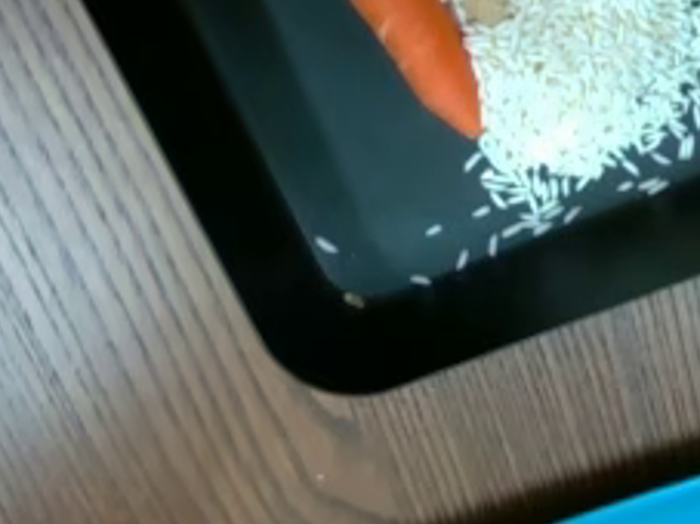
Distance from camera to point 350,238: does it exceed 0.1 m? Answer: Yes.
